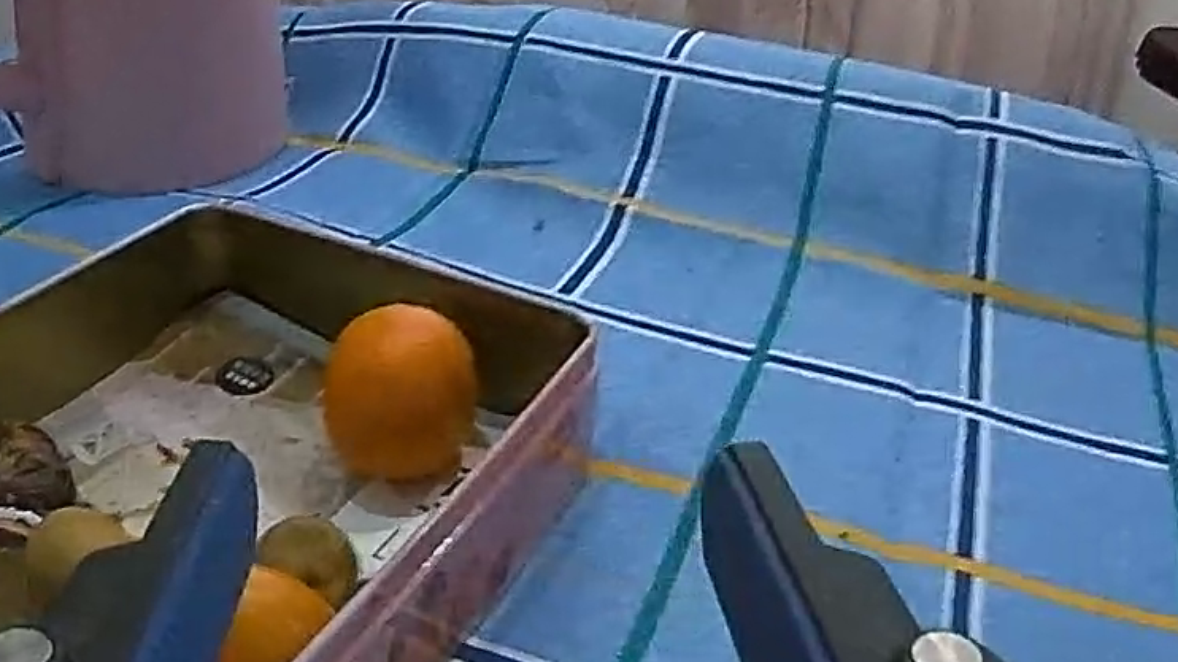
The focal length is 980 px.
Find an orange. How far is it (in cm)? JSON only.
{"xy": [404, 380], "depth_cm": 25.2}
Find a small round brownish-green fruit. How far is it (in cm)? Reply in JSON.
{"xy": [307, 545], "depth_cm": 20.7}
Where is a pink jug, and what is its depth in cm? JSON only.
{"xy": [148, 72], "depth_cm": 42.9}
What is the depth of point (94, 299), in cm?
28.7
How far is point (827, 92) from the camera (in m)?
0.423
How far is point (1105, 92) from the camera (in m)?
2.052
